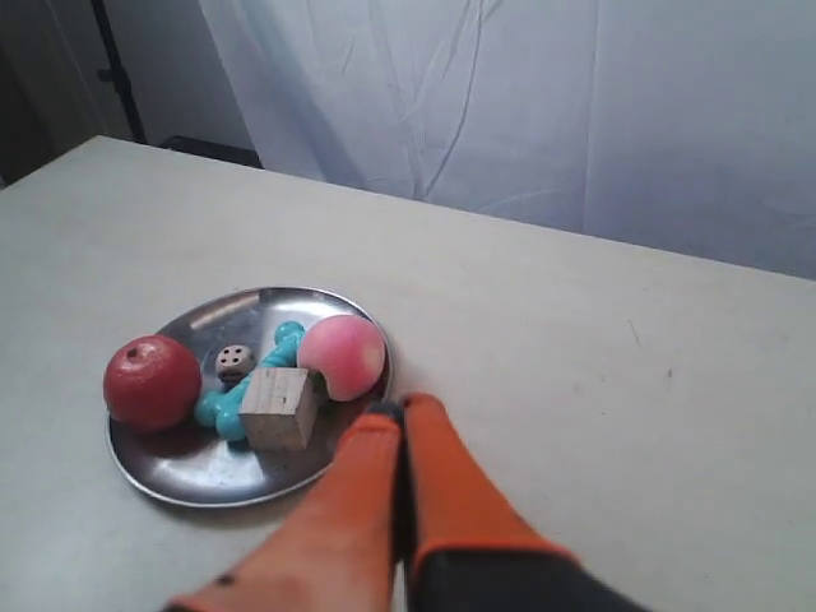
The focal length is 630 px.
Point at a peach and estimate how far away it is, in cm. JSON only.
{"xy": [342, 358], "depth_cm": 53.5}
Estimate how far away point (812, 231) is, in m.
0.726
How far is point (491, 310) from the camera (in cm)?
64.9
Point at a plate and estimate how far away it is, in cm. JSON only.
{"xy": [193, 473], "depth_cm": 52.7}
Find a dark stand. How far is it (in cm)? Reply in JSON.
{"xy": [116, 65], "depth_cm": 108.0}
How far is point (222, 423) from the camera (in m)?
0.533
